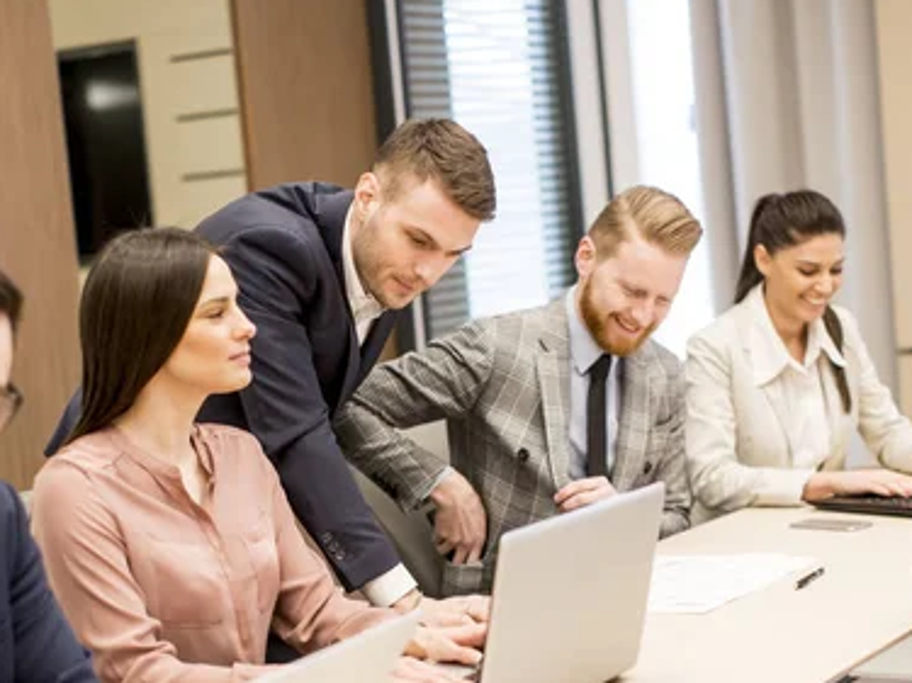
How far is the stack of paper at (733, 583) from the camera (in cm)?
287.1
